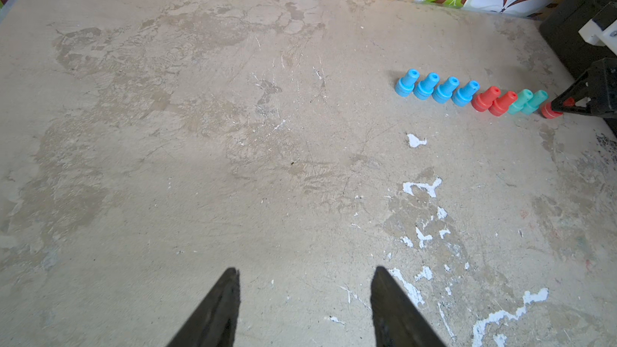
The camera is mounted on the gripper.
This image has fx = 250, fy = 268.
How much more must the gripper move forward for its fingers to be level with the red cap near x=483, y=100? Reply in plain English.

It's 32.9 cm.

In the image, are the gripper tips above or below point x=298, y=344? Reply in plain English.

The gripper tips appear above point x=298, y=344 in the image.

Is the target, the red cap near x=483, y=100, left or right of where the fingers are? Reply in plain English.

It's right for the red cap near x=483, y=100.

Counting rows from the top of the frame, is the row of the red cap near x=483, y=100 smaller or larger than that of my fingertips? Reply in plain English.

The row number is smaller for the red cap near x=483, y=100.

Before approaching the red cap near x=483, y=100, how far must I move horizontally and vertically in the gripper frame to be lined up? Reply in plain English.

It's 28.3 cm right and 4.6 cm down in the gripper's frame.

